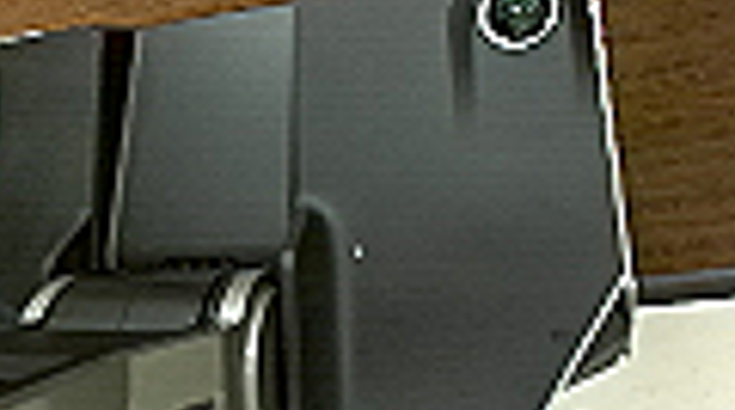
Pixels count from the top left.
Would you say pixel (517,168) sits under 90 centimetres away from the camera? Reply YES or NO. YES
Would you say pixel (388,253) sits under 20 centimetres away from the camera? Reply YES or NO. NO
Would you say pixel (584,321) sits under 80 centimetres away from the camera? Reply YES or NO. YES
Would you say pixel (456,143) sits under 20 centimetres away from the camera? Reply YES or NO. NO
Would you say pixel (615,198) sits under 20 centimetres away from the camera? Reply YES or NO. NO
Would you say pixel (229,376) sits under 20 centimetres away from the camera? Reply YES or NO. NO
